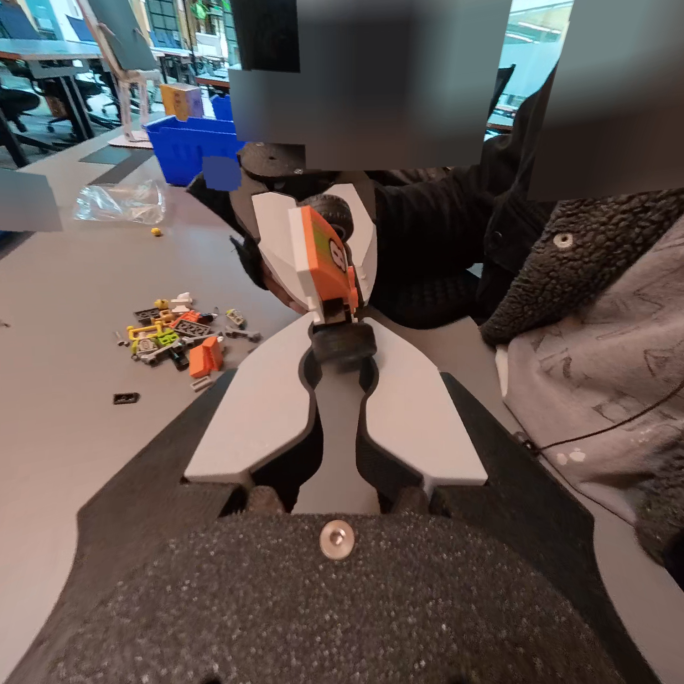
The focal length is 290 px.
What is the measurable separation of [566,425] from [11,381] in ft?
1.483

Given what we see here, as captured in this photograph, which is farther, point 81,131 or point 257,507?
point 81,131

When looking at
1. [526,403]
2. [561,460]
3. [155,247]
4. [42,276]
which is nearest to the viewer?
[561,460]

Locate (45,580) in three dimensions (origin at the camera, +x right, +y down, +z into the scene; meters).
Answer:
(-0.158, 0.127, 0.153)

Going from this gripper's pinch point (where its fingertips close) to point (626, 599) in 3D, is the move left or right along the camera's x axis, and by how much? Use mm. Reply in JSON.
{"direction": "right", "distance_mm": 174}

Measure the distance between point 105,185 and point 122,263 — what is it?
23.3 cm

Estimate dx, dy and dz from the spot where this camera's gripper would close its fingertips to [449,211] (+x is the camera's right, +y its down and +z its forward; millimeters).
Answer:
(133, -151, 209)

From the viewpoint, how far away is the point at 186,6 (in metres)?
4.405

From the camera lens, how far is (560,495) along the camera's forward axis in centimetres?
6.0

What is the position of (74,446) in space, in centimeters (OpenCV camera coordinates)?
(-19.0, 7.5, 20.4)

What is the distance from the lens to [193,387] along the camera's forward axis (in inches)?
9.66

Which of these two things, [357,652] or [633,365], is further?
[633,365]

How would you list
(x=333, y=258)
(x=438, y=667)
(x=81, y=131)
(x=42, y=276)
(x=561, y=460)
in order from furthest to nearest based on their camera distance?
(x=81, y=131) → (x=42, y=276) → (x=561, y=460) → (x=333, y=258) → (x=438, y=667)

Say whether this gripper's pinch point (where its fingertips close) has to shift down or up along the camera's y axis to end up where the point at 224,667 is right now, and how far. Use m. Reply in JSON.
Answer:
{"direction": "down", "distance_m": 0.051}

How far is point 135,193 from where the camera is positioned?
47.8 centimetres

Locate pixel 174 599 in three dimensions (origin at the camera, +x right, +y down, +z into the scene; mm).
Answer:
(-25, 38, 42)

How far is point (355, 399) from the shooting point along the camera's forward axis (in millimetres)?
260

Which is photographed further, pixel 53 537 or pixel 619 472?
pixel 619 472

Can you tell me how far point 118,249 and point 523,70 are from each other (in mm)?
6367

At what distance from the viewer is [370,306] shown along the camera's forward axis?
36.6cm

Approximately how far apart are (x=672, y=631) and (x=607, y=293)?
0.696 ft

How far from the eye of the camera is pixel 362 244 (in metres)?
0.170

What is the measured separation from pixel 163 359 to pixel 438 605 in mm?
290

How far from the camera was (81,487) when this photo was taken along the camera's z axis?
18.6cm

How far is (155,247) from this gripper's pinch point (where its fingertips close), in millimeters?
400

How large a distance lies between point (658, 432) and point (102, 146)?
121.4 centimetres

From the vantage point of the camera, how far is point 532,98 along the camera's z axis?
0.299 metres
